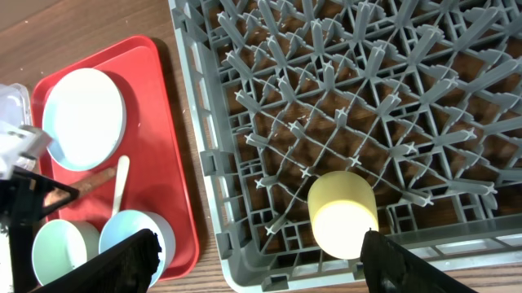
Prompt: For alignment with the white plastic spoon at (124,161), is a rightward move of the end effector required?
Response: Nope.

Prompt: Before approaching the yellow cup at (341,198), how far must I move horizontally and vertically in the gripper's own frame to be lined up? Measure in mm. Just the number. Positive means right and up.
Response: [72, -67]

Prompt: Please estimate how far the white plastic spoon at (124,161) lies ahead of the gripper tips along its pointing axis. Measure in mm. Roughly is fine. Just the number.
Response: 325

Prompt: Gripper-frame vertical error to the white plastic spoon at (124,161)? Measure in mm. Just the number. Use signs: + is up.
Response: -140

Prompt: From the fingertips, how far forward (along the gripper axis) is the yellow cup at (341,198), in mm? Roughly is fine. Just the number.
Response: 121

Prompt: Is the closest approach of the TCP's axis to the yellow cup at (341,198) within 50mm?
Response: Nope.

